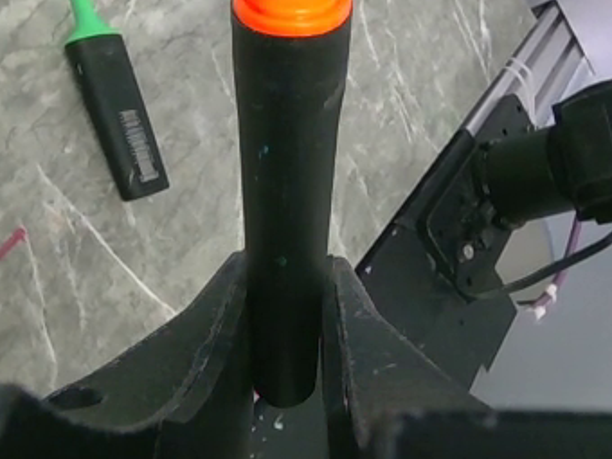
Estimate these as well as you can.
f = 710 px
Comparing the spot at pixel [443, 303] and the spot at pixel [81, 222], the smaller distance from the camera belongs to the spot at pixel [81, 222].
By my estimate, the spot at pixel [452, 348] is 46 centimetres from the camera.
In this photo, of the spot at pixel [69, 74] and the spot at pixel [231, 319], the one closer to the camera is the spot at pixel [231, 319].
Measured from the camera, the spot at pixel [251, 375] is 13 centimetres away.
Looking through the camera, the spot at pixel [150, 126] is about 32 centimetres away.
